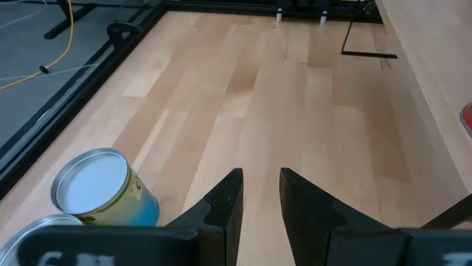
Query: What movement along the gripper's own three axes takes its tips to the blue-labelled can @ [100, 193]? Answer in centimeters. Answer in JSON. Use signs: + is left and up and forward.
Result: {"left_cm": 13.2, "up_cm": -6.4, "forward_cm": 8.3}
